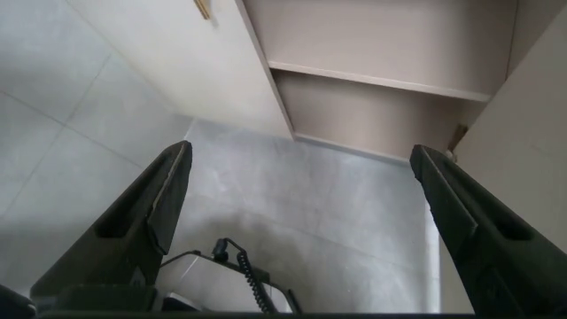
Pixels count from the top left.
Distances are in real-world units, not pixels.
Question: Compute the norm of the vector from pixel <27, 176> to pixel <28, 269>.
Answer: 240mm

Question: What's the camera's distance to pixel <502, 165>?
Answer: 336mm

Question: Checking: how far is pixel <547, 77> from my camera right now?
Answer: 265mm

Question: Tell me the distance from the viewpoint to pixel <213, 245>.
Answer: 869mm

